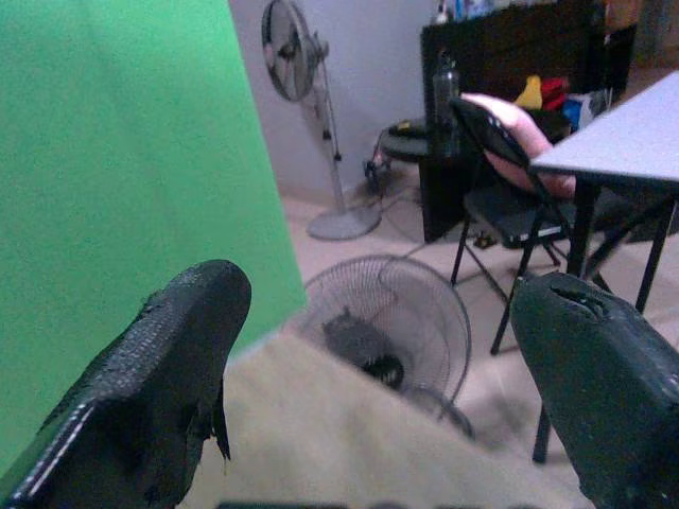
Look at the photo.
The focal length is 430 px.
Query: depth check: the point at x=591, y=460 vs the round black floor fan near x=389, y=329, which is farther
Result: The round black floor fan near x=389, y=329
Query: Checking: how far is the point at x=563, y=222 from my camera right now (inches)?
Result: 36.1 in
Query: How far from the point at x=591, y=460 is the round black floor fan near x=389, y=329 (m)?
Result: 0.869 m
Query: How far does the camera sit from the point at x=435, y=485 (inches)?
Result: 10.7 in
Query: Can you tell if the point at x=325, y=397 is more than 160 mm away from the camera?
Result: Yep
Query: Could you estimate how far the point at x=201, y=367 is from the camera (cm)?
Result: 7.5 cm
